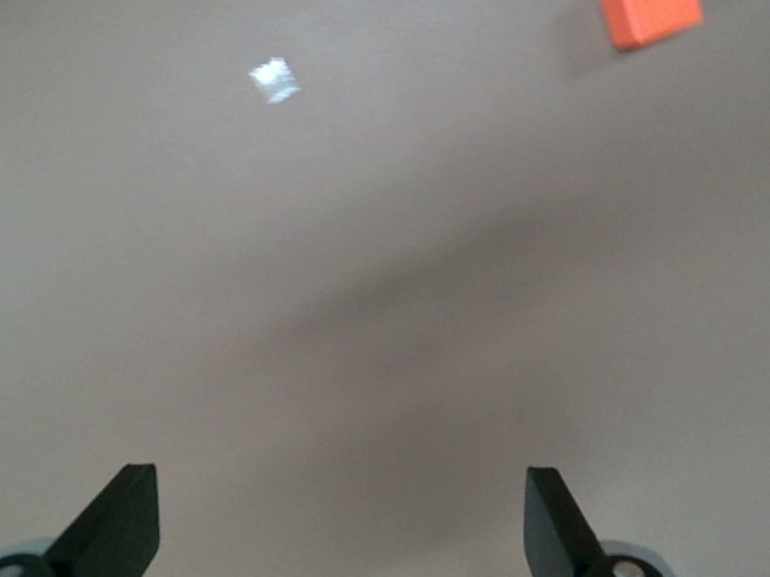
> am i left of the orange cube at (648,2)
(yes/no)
yes
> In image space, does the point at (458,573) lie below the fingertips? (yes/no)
yes
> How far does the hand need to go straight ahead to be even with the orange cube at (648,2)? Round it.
about 12 inches
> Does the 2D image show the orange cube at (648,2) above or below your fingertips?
above
